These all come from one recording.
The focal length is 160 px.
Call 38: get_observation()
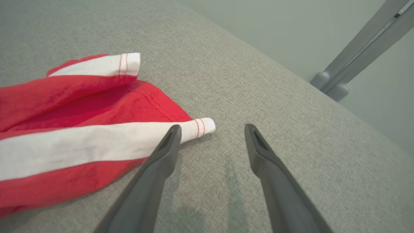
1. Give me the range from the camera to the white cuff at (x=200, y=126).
0.134 meters.
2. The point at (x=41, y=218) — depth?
0.106 meters.
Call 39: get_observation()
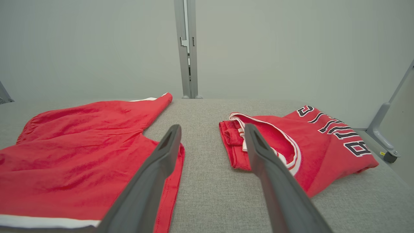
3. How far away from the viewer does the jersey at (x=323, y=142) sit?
0.239 meters.
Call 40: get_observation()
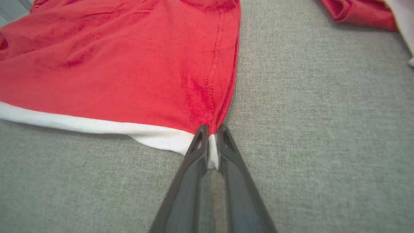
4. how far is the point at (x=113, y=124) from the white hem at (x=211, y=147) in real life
0.068 meters.
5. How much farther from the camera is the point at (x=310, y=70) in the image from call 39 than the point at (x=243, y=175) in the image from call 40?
0.602 meters.
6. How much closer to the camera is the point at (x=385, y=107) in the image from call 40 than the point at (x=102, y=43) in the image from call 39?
0.561 meters.
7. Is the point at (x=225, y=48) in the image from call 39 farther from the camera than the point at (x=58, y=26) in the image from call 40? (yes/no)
Yes.
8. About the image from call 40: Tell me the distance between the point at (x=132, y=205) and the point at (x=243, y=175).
0.064 meters.
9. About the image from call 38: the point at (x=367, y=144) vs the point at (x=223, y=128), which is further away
The point at (x=367, y=144).
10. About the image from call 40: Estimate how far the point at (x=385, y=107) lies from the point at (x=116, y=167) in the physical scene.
0.153 meters.
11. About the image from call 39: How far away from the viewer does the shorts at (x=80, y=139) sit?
0.255 meters.
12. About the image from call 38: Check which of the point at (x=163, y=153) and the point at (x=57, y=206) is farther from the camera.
The point at (x=57, y=206).
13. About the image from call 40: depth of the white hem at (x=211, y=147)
0.086 meters.
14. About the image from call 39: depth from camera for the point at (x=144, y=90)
0.741 meters.
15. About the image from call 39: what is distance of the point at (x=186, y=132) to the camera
0.302 meters.
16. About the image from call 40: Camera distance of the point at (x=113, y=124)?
0.105 meters.
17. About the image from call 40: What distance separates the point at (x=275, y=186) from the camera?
0.074 meters.
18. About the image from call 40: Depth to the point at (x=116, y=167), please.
0.096 meters.
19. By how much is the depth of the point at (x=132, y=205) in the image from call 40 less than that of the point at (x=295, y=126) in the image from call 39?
0.196 meters.
